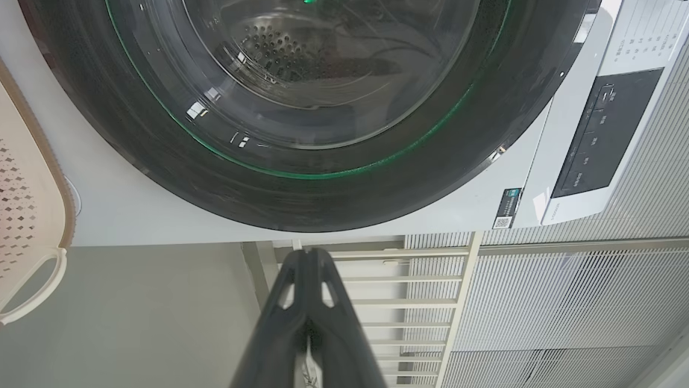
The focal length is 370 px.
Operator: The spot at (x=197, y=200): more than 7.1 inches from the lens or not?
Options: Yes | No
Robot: Yes
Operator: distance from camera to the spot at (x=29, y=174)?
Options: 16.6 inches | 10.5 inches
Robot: 16.6 inches
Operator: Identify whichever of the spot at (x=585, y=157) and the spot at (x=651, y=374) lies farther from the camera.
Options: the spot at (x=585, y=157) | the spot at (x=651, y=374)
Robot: the spot at (x=651, y=374)
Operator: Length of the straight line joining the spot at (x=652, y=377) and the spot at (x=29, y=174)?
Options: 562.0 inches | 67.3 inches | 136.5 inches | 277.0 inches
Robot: 136.5 inches
